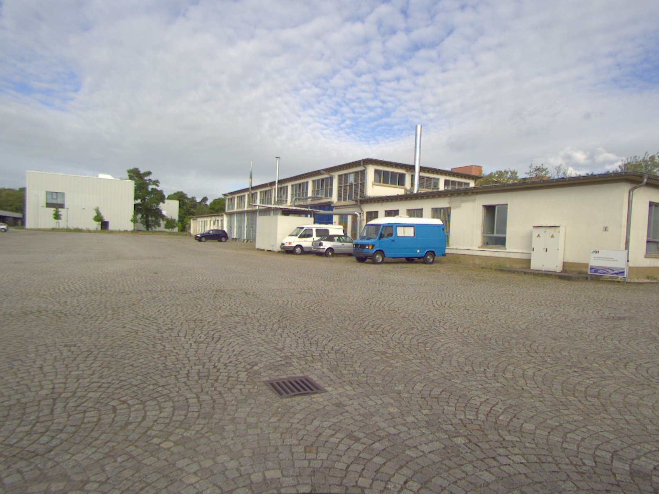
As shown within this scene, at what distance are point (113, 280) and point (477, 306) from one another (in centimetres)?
863

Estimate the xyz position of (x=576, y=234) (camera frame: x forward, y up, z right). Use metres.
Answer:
(18.45, 0.56, 11.03)

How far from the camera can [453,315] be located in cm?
816

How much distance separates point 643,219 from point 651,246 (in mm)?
1482

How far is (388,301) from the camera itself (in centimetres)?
915

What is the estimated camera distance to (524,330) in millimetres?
7105

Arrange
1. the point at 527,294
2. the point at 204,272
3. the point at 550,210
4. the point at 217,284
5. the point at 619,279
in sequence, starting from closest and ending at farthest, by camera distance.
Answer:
the point at 217,284 < the point at 527,294 < the point at 204,272 < the point at 619,279 < the point at 550,210

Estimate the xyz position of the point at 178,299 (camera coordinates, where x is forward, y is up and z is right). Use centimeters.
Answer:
(819, -104, -309)

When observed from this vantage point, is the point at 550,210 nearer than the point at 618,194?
No

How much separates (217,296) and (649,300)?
1110 cm

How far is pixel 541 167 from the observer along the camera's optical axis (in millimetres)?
74503

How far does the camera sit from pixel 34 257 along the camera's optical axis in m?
14.7

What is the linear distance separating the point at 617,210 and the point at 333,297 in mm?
14328

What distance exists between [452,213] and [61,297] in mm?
21276

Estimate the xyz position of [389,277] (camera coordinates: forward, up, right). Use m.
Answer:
(13.48, -0.97, 1.96)

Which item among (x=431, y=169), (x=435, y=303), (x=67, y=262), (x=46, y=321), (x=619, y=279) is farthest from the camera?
(x=431, y=169)

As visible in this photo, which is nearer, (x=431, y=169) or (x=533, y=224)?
(x=533, y=224)

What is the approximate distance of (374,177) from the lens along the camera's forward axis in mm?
33987

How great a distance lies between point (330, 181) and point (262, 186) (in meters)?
17.6

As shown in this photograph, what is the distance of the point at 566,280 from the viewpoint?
1491 cm

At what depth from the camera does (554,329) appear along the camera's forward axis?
716cm

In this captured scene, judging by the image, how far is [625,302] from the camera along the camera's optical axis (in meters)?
10.5
